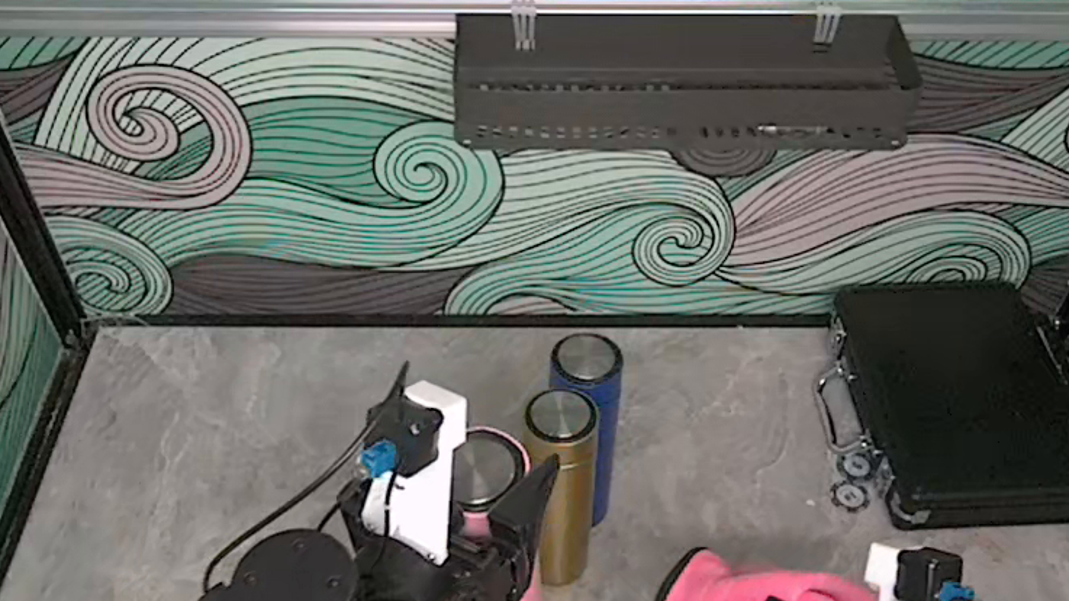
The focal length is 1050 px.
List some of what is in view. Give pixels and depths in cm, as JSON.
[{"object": "blue thermos", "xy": [589, 363], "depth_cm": 90.2}, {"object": "metal rings on case", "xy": [863, 476], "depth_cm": 109.2}]
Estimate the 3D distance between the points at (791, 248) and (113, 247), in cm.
77.4
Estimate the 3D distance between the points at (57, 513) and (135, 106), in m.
0.419
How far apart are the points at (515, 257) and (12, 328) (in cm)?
56.1
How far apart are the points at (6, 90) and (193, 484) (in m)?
0.434
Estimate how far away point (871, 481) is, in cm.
108.2
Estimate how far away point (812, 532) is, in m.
1.067
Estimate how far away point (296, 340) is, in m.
1.220
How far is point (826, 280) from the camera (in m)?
1.244
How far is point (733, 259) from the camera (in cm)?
122.4
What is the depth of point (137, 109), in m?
1.070
